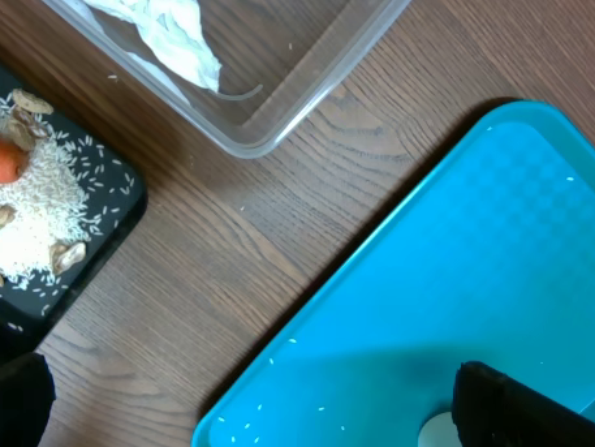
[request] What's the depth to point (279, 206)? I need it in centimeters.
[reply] Approximately 33 centimeters
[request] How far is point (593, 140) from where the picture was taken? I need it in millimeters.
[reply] Approximately 357 millimeters
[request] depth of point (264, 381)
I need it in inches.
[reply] Approximately 14 inches
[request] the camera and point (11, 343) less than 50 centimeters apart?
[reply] Yes
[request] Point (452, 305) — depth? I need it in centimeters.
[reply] Approximately 37 centimeters
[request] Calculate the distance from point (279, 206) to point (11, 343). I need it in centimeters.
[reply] Approximately 24 centimeters
